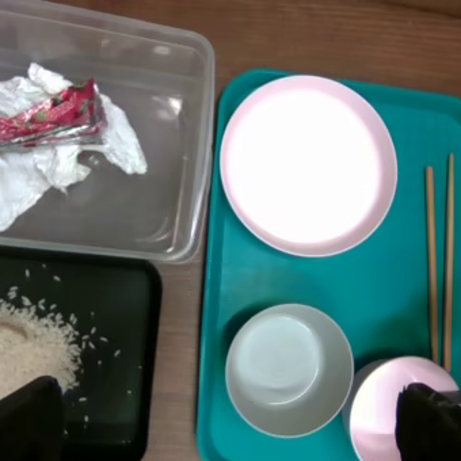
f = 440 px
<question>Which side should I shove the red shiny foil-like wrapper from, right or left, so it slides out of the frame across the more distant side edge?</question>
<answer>Left.</answer>
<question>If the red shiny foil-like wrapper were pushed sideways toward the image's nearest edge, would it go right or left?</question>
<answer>Left.</answer>
